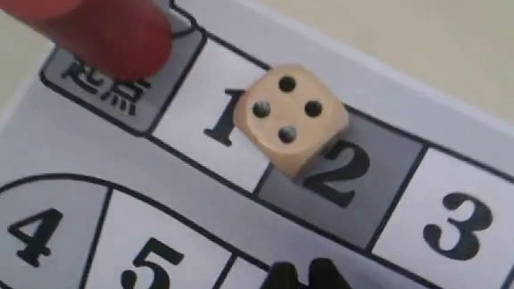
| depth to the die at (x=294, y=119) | 136 mm. |
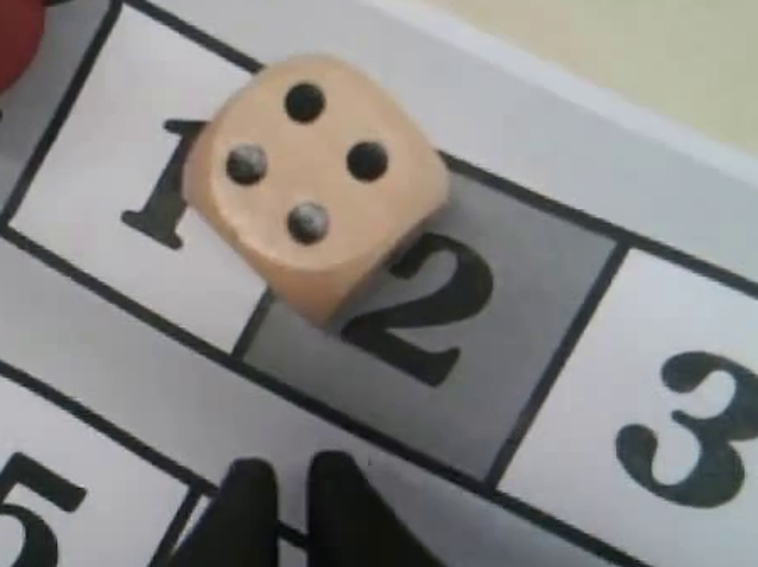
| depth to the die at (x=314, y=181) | 112 mm. |
